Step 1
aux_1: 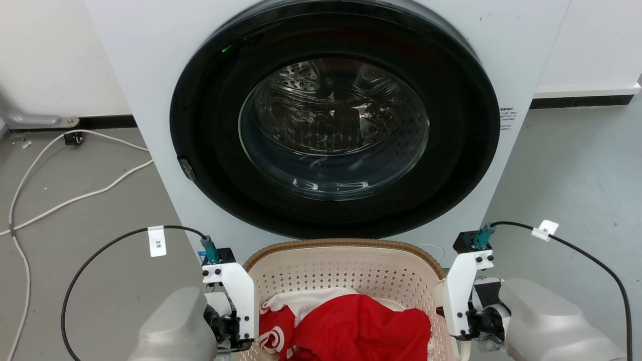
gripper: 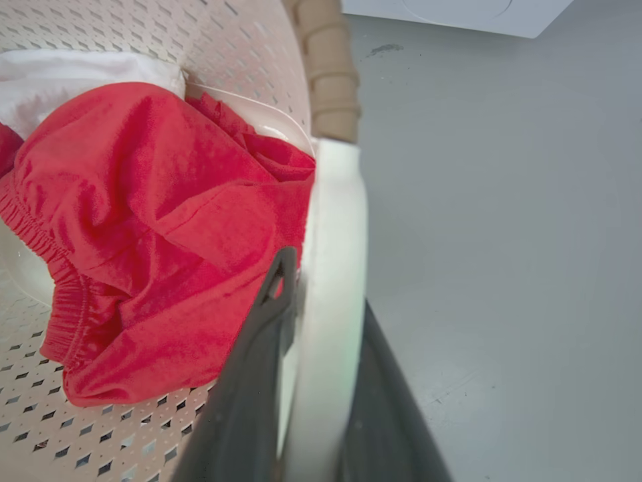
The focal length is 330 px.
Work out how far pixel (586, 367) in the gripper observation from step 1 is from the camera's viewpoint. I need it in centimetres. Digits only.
25.5
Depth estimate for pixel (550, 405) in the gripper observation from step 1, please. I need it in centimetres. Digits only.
25.7
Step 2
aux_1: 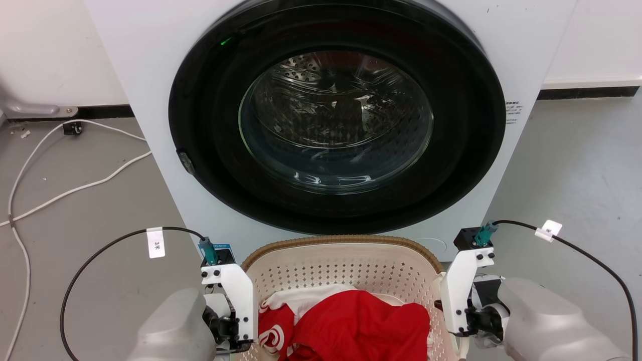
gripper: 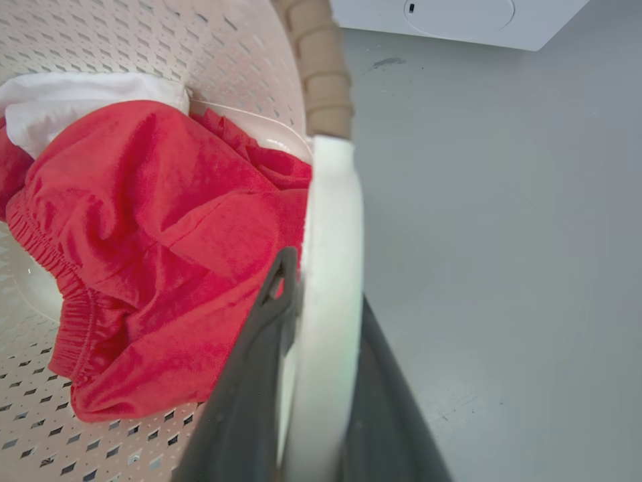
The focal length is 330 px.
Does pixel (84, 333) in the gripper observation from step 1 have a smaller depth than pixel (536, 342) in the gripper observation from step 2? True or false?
true
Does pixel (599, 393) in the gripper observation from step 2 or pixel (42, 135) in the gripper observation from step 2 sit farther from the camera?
pixel (599, 393) in the gripper observation from step 2
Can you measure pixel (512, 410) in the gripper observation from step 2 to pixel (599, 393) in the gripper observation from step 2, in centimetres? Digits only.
6.5
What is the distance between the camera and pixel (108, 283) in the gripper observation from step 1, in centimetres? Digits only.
18.6
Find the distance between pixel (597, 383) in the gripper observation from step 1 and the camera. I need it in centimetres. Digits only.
25.5
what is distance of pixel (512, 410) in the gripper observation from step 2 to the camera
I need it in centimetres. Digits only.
25.3
